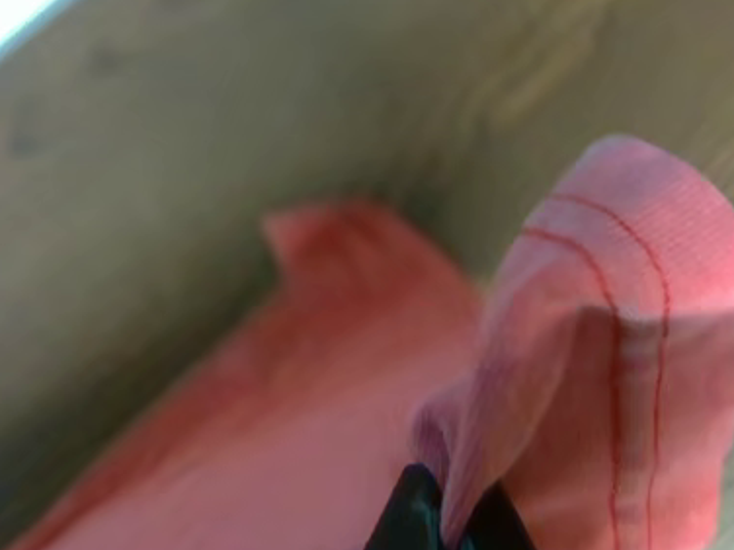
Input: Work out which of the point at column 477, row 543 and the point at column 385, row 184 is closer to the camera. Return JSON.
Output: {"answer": "point at column 477, row 543"}
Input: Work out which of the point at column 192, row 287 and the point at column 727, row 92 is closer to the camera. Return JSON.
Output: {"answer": "point at column 727, row 92"}
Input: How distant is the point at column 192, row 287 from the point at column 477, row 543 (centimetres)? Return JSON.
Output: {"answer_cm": 42.6}
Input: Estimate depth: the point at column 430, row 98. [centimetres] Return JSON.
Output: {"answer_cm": 45.7}
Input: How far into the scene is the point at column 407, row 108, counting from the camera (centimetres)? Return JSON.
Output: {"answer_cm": 45.9}
